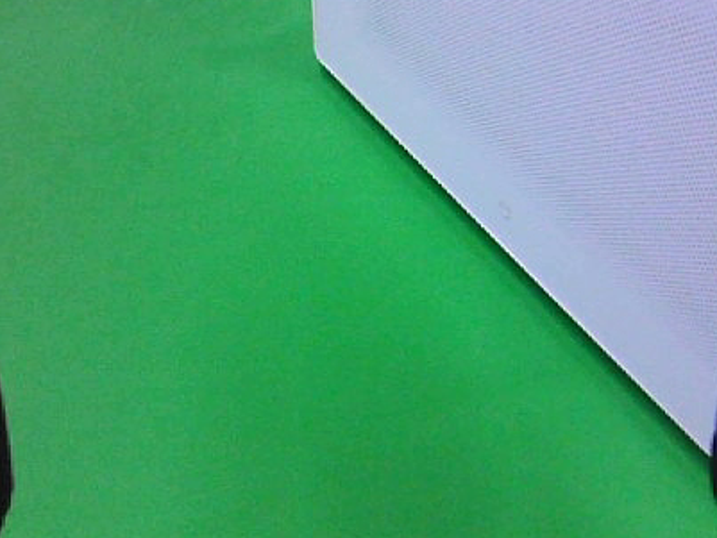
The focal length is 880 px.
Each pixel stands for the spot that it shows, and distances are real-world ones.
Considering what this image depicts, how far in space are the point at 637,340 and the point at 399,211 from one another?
5.52 inches

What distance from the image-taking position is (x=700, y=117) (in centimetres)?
27.8

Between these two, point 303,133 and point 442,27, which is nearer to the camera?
point 442,27

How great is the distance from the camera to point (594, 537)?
36.0 centimetres

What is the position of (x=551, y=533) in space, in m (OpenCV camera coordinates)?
(0.076, 0.104, 0.361)

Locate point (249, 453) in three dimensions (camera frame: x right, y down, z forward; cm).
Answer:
(-4.6, 7.8, 38.5)

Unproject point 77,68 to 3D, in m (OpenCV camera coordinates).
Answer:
(-0.170, -0.122, 0.530)

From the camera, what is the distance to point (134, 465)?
383mm

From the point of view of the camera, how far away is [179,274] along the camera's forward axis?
0.440m

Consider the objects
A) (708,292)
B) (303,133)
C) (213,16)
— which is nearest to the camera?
(708,292)

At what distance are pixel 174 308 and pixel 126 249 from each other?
46mm

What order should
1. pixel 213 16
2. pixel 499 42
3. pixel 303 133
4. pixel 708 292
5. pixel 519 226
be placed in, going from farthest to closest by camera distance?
pixel 213 16
pixel 303 133
pixel 519 226
pixel 499 42
pixel 708 292

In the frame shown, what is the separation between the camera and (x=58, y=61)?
534 mm

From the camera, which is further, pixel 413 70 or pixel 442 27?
pixel 413 70

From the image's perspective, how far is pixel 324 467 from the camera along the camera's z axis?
1.246ft

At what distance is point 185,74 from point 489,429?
11.08 inches

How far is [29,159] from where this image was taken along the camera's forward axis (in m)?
0.487

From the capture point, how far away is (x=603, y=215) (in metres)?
0.348

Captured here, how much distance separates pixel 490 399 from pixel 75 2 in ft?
1.236

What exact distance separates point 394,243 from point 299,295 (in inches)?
2.19

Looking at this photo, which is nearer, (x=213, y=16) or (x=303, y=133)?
(x=303, y=133)

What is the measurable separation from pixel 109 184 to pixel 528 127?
23.4 centimetres

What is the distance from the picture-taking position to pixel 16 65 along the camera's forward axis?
1.749 feet
